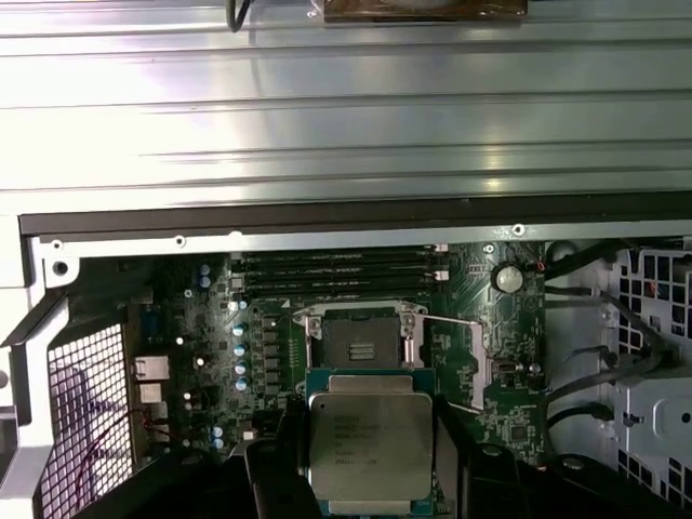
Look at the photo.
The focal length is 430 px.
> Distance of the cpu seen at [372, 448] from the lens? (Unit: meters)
The depth is 0.149 meters.
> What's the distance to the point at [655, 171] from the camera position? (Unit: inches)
Depth: 13.6 inches.
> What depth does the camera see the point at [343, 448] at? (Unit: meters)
I'd estimate 0.149 meters.
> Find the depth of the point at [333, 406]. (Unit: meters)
Maybe 0.149 meters.
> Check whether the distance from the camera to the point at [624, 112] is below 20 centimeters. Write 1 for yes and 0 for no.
0
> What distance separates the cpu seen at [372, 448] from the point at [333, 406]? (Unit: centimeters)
They're about 2.0 centimeters apart.
